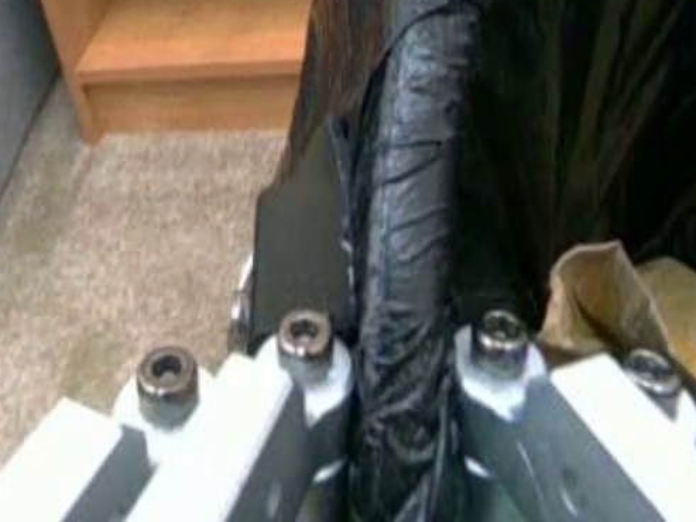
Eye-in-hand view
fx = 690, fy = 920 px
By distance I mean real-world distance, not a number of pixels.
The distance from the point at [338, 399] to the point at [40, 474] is 4 centimetres.
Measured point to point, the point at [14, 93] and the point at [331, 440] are 69 centimetres apart.
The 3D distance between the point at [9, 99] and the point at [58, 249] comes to 14 centimetres.
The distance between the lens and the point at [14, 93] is 67 centimetres.
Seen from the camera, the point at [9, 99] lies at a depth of 67 centimetres.
